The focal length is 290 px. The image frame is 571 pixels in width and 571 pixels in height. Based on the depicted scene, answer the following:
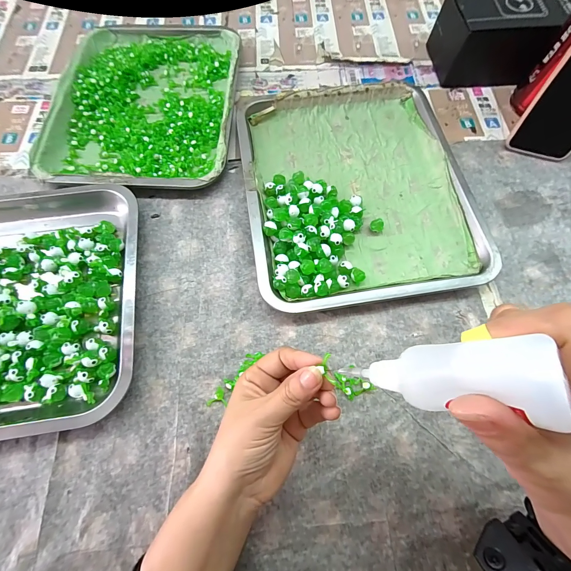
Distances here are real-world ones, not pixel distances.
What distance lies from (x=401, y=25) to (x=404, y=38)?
0.101ft

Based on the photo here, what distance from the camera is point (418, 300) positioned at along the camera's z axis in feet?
1.009

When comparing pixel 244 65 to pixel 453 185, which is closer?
pixel 453 185

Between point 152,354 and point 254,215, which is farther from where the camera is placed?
point 254,215

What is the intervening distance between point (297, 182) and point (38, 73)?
446 millimetres

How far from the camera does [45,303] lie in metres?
0.296

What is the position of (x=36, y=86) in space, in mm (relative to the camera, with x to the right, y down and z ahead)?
(-373, -299, 428)

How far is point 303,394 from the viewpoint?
0.618 feet

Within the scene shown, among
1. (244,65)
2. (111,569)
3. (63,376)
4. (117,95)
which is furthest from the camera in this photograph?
(244,65)

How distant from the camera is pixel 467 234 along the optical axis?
1.081 ft

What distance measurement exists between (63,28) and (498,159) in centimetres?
70.7

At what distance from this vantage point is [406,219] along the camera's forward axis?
1.137 feet

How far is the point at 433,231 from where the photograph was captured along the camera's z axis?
339mm

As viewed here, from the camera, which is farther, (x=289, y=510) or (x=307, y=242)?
(x=307, y=242)

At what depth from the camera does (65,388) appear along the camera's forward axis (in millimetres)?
268

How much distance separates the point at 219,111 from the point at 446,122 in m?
0.318

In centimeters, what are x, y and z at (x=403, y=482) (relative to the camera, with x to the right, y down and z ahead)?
(10.3, 17.3, 25.0)

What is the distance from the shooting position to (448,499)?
24.6 centimetres

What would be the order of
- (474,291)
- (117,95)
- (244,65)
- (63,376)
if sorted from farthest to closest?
(244,65) > (117,95) > (474,291) > (63,376)

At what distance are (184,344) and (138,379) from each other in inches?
2.10

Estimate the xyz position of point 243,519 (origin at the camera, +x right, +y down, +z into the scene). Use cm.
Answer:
(-2.9, 16.0, 19.5)

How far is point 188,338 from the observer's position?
29.6cm

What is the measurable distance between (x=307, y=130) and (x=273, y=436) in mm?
380
